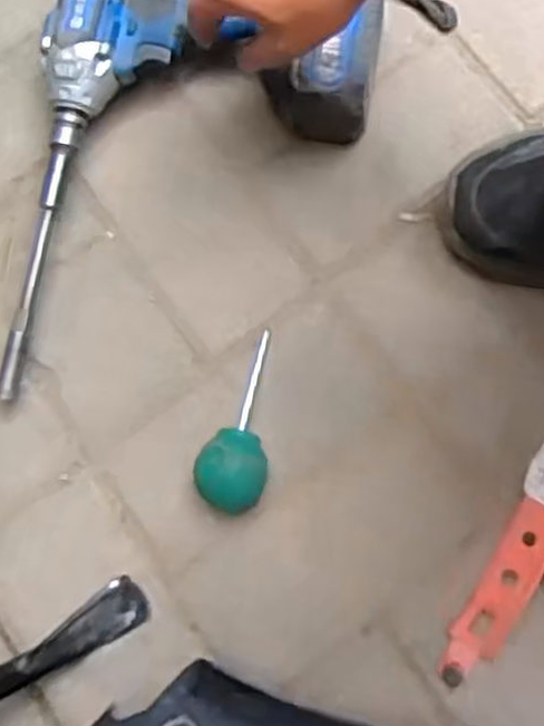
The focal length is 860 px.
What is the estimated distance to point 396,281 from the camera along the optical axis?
609mm

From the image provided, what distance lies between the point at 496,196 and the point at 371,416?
17.4 cm

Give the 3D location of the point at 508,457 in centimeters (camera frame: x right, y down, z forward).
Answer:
(16.2, 6.2, 59.1)

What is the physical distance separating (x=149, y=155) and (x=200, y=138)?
39 mm

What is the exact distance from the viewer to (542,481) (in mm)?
566

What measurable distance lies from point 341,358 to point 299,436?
61mm

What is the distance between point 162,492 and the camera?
1.988ft

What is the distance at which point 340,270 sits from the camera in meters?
0.614

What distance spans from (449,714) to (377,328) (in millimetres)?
246

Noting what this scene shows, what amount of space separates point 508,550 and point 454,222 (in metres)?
0.215

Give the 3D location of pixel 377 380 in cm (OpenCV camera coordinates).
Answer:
(7.5, 1.0, 60.7)

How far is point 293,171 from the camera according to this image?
62.0 centimetres

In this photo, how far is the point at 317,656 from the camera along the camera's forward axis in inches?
23.35

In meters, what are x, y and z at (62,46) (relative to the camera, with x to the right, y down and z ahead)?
(-0.146, -0.222, 0.586)

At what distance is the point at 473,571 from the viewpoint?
586 millimetres

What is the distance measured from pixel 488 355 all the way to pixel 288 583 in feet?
0.664

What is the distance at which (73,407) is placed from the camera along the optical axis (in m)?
0.620

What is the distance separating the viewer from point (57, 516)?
611 mm
